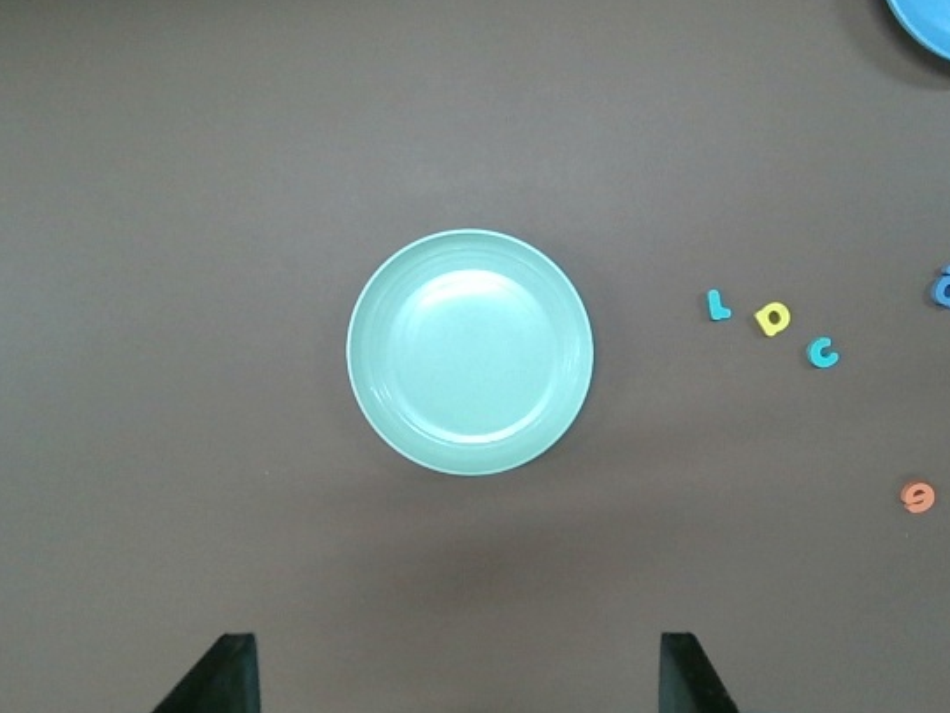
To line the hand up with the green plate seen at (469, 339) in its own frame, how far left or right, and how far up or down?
left by 0.019 metres, up by 0.069 metres

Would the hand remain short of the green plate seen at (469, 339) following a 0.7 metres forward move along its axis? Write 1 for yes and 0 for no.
0

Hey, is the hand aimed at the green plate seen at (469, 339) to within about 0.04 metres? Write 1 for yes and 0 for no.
0

